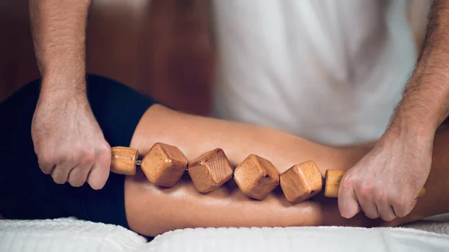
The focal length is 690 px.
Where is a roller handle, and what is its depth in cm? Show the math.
Position in the image: (336, 181)
Edges: (325, 182), (425, 192)
Apparent size = sqrt((425 - 325)^2 + (192 - 182)^2) = 100 px
Actual size: about 10.1 cm
Depth = focal length * actual size / apparent size = 690 * 10.1 / 100 = 69.7 cm
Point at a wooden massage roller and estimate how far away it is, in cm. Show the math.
Position in the image: (221, 172)
Edges: (113, 158), (423, 194)
Apparent size = sqrt((423 - 113)^2 + (194 - 158)^2) = 312 px
Actual size: about 31.1 cm
Depth = focal length * actual size / apparent size = 690 * 31.1 / 312 = 68.8 cm
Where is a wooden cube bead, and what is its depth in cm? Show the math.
Position in the image: (164, 164)
Edges: (141, 164), (186, 164)
Apparent size = 186 - 141 = 45 px
Actual size: about 4.6 cm
Depth = focal length * actual size / apparent size = 690 * 4.6 / 45 = 70.5 cm
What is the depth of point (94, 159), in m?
0.704
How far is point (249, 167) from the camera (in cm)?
68.6
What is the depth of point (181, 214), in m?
0.702
